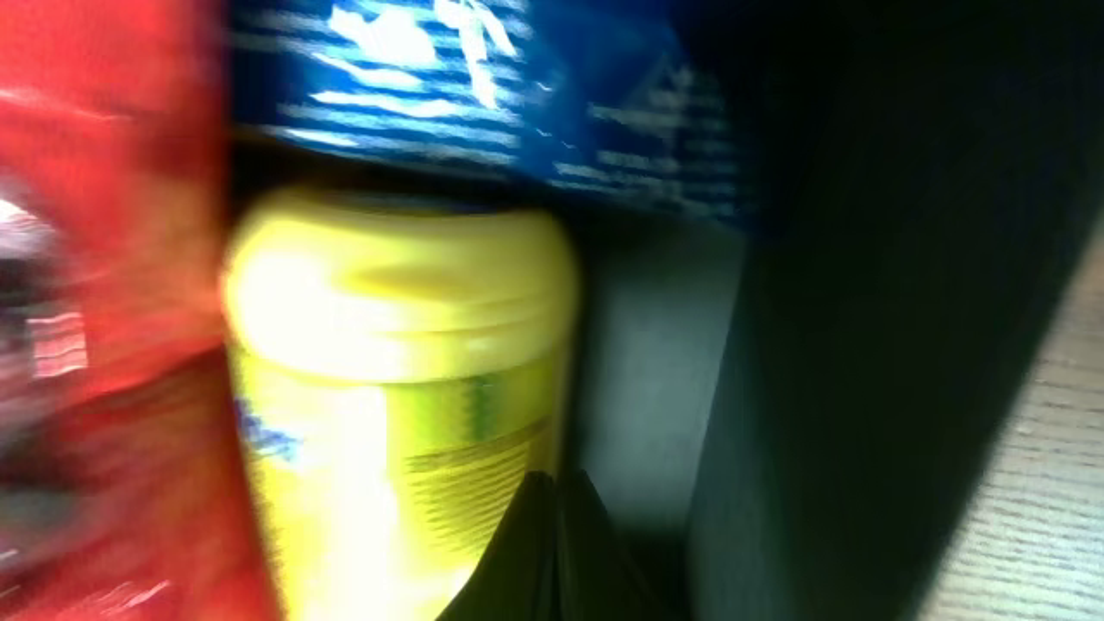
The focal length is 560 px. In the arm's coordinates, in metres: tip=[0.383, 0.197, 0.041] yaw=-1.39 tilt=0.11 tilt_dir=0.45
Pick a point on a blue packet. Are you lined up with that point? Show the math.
Blue packet: pixel (545, 92)
Going straight down, the gripper lands at: (553, 388)
Offset right in the picture ≈ -0.001 m
Offset up in the picture ≈ 0.067 m
Picture right, in the arm's axes = (cos(yaw), sin(yaw)) = (cos(-1.39), sin(-1.39)) = (0.180, -0.984)
Picture up, in the arm's axes = (-sin(yaw), cos(yaw)) = (0.984, 0.180)
Move = offset right × picture right + offset up × picture up = -0.001 × (0.180, -0.984) + 0.067 × (0.984, 0.180) = (0.066, 0.013) m
Target = tip + move = (0.383, 0.197) + (0.066, 0.013) = (0.449, 0.210) m
Distance to move = √(0.066² + 0.013²) = 0.067 m
Lined up (within 0.02 m)? 0.067 ≥ 0.02, so no
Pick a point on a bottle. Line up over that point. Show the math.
Bottle: pixel (401, 299)
Going straight down, the gripper lands at: (553, 388)
Offset right in the picture ≈ -0.020 m
Offset up in the picture ≈ 0.040 m
Picture right, in the arm's axes = (cos(yaw), sin(yaw)) = (cos(-1.39), sin(-1.39)) = (0.180, -0.984)
Picture up, in the arm's axes = (-sin(yaw), cos(yaw)) = (0.984, 0.180)
Move = offset right × picture right + offset up × picture up = -0.020 × (0.180, -0.984) + 0.040 × (0.984, 0.180) = (0.036, 0.027) m
Target = tip + move = (0.383, 0.197) + (0.036, 0.027) = (0.419, 0.224) m
Distance to move = √(0.036² + 0.027²) = 0.045 m
Lined up before moving (within 0.02 m)? 0.045 ≥ 0.02, so no
